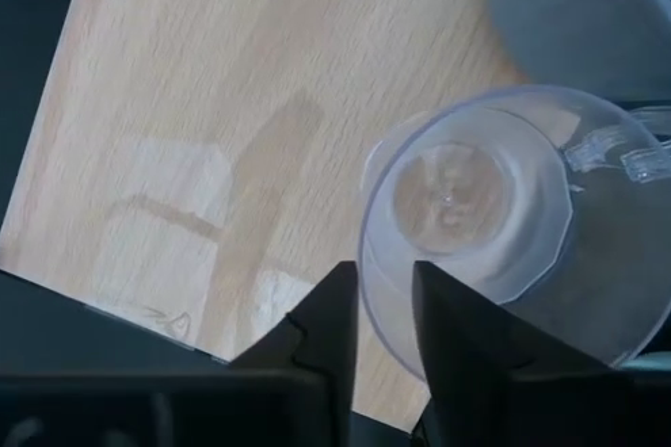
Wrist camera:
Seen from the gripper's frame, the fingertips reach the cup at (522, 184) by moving 4.9 centimetres right, 1.2 centimetres up and 4.5 centimetres forward.
